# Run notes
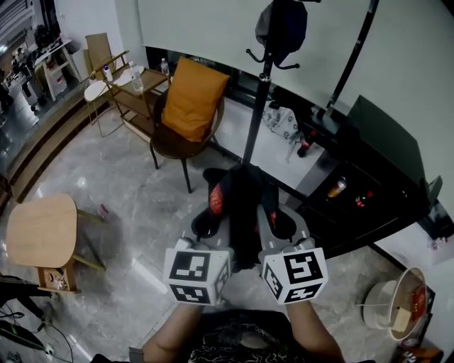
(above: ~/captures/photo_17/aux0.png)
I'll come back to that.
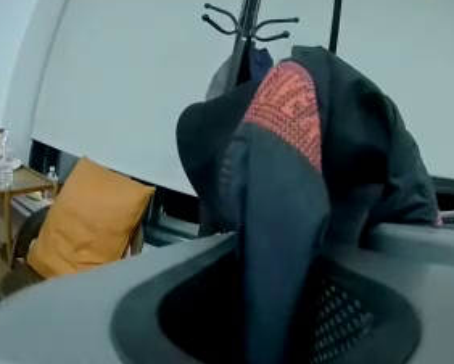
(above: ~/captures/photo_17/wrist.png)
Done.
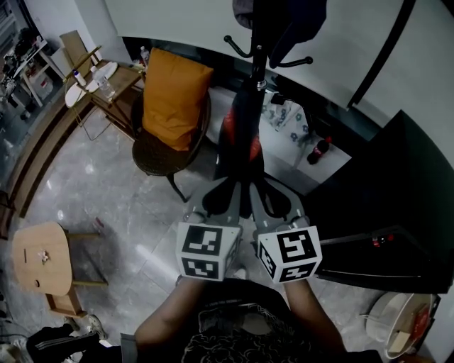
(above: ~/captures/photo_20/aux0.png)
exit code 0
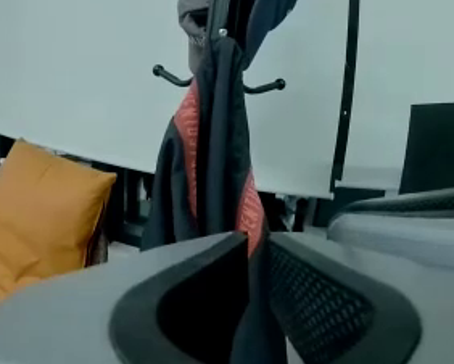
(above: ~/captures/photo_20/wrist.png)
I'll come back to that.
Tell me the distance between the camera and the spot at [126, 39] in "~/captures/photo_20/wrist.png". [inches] Depth: 27.9 in.
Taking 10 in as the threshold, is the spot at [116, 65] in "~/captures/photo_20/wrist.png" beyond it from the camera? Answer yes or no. yes
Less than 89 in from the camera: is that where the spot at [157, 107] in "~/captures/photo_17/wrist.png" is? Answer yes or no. yes
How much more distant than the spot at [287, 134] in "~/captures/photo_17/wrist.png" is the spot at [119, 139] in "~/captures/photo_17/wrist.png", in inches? Around 44.7 in deeper.
